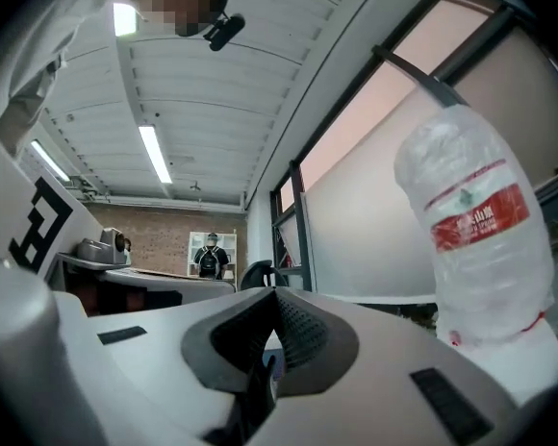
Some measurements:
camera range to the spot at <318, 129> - 157 centimetres
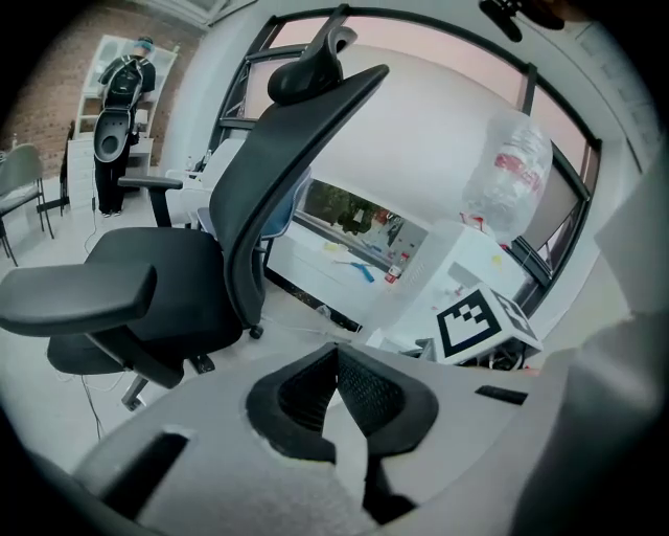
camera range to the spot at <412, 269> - 62 centimetres
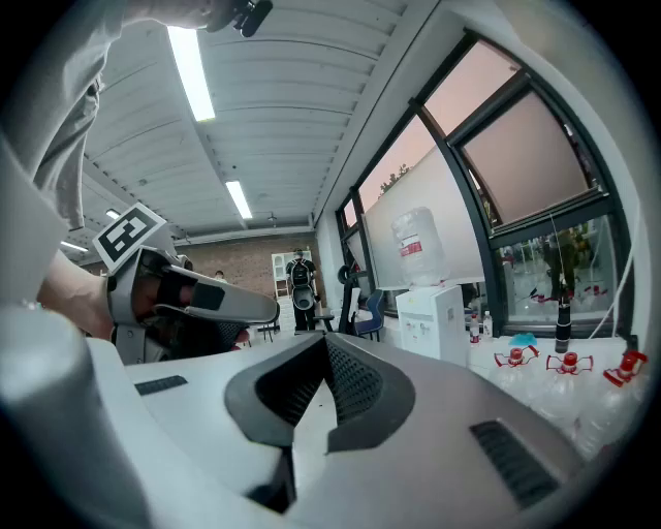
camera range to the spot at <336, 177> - 245 centimetres
